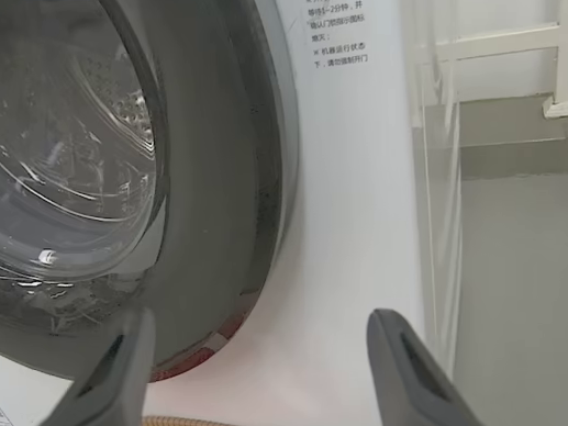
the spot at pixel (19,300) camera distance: 45.9 cm
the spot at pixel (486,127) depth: 110.2 cm
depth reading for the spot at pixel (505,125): 109.5 cm
